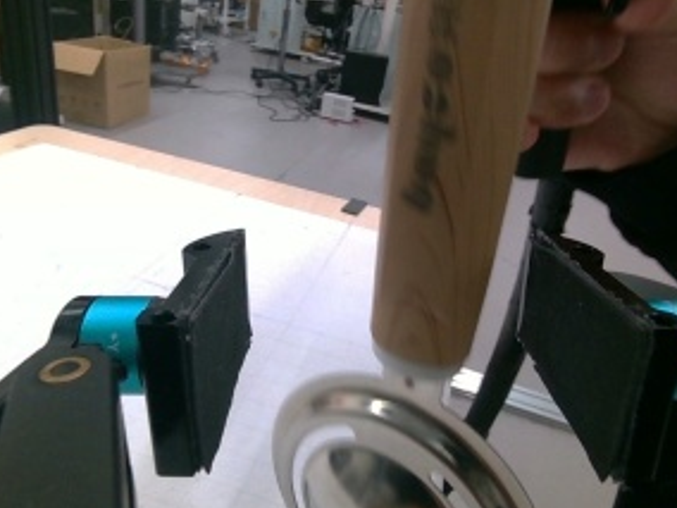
Input: Give me the depth of the point at (461,79).
Output: 7.0 centimetres.
Input: depth of the point at (165,8)
Output: 383.7 centimetres.
Input: What distance separates the point at (501,3) from the camera?
Output: 6.6 centimetres.
Input: Depth of the point at (60,366) from the viewer?
Output: 6.6 centimetres.
